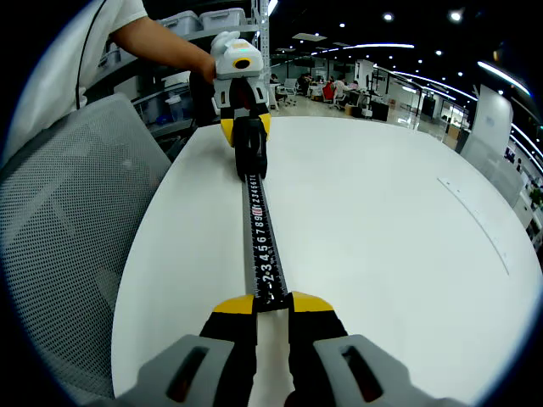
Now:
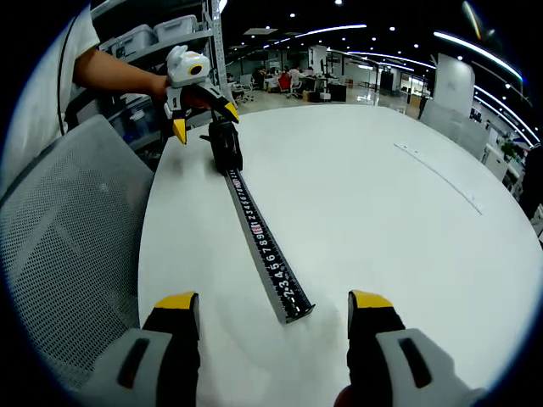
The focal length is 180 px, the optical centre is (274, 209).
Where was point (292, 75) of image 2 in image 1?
[336, 86]
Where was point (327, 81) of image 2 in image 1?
[370, 98]
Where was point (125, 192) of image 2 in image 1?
[134, 177]
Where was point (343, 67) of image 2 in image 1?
[387, 86]
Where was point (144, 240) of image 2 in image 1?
[140, 234]
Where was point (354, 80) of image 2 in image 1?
[396, 101]
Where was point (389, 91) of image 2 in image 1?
[430, 118]
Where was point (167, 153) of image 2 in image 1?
[190, 143]
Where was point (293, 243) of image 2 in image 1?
[303, 283]
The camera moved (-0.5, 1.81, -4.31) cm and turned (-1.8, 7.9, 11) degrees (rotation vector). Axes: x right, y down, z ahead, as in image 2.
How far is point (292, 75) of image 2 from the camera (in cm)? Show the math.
Match in image 1: (336, 86)
Lens distortion: too large to triangulate
Estimated depth ≈ 392.1 cm
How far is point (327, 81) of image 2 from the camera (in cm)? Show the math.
Match in image 1: (370, 98)
Lens distortion: too large to triangulate
Estimated depth ≈ 364.2 cm
